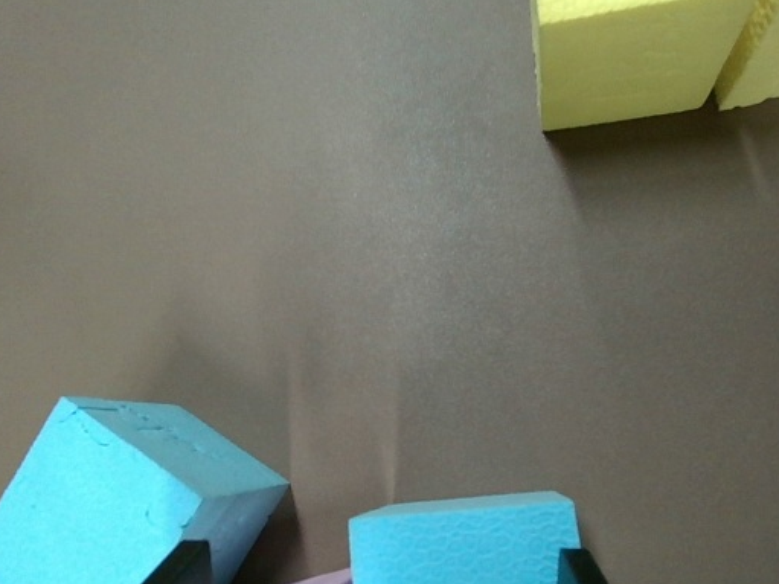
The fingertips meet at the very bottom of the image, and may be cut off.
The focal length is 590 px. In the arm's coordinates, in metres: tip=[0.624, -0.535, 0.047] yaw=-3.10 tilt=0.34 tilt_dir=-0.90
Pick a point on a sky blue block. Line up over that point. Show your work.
Sky blue block: pixel (118, 481)
Where the gripper would land: (385, 577)
Gap right in the picture ~ -0.077 m
Gap up in the picture ~ 0.027 m
Picture right, in the arm's axes = (cos(yaw), sin(yaw)) = (cos(-3.10), sin(-3.10)) = (-0.999, -0.042)
Picture up, in the arm's axes = (-sin(yaw), cos(yaw)) = (0.042, -0.999)
Move = gap right * picture right + gap up * picture up = -0.077 * (-0.999, -0.042) + 0.027 * (0.042, -0.999) = (0.078, -0.024) m
Goal = tip + move = (0.624, -0.535) + (0.078, -0.024) = (0.702, -0.559) m
Length of the move = sqrt(0.078**2 + (-0.024)**2) = 0.082 m
Lined up before moving (within 0.02 m)? 0.082 >= 0.02, so no
